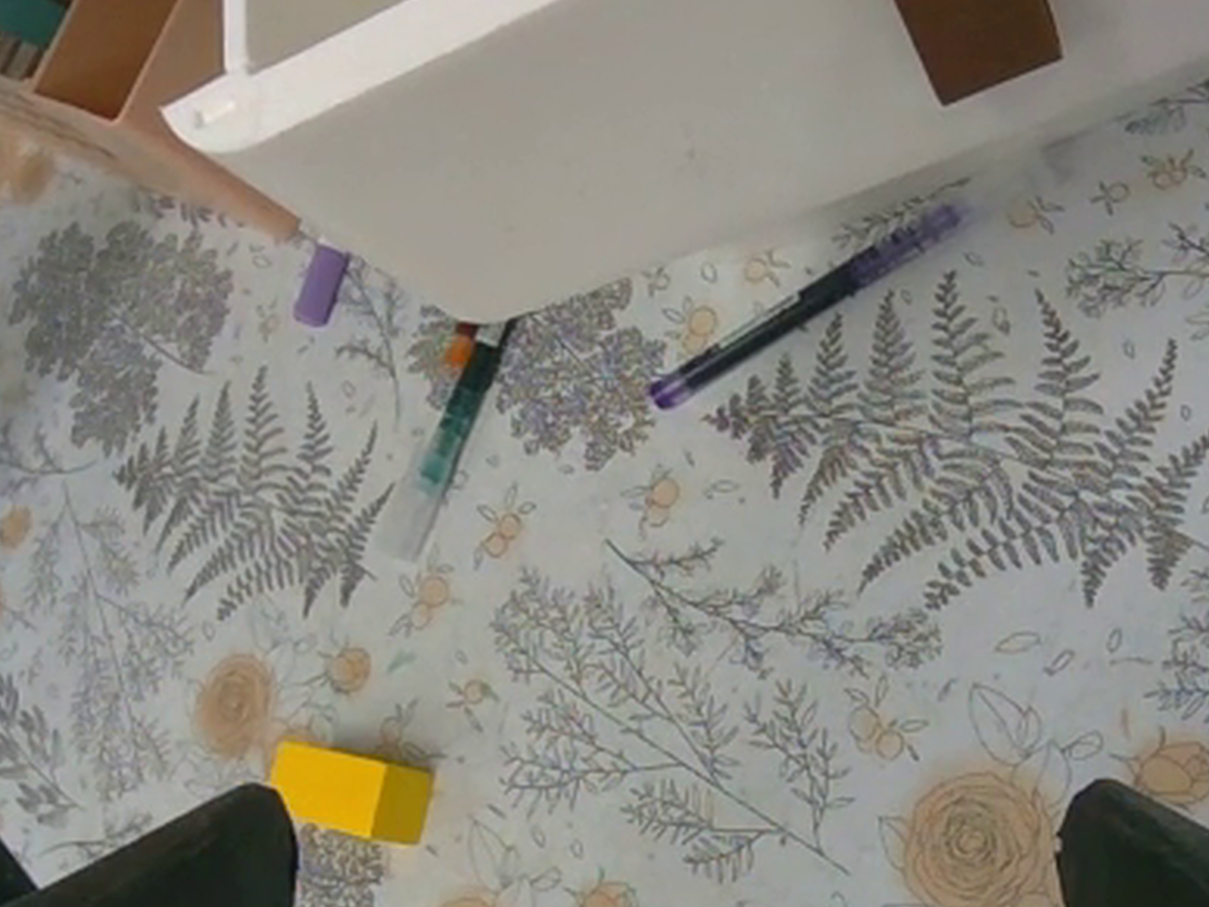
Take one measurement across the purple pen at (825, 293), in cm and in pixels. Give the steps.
Actual size ≈ 11.4 cm
Edge pixels: (652, 402), (958, 211)
Apparent size = sqrt((958 - 652)^2 + (402 - 211)^2) = 361 px
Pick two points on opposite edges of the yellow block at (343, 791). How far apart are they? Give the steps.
Actual size ≈ 5.4 cm
Edge pixels: (272, 775), (424, 811)
Apparent size = sqrt((424 - 272)^2 + (811 - 775)^2) = 156 px
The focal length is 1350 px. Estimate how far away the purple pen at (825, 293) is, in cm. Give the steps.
Distance = focal length * actual size / apparent size = 1350 * 11.4 / 361 = 42.6 cm
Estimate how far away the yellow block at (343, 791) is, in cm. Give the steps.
Distance = focal length * actual size / apparent size = 1350 * 5.4 / 156 = 46.7 cm
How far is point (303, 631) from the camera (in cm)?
50.3
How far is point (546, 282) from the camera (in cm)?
27.7
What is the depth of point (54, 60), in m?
0.51
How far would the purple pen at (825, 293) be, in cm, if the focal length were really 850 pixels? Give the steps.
Distance = focal length * actual size / apparent size = 850 * 11.4 / 361 = 26.8 cm
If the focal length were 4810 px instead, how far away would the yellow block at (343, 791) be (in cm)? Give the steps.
Distance = focal length * actual size / apparent size = 4810 * 5.4 / 156 = 166.5 cm
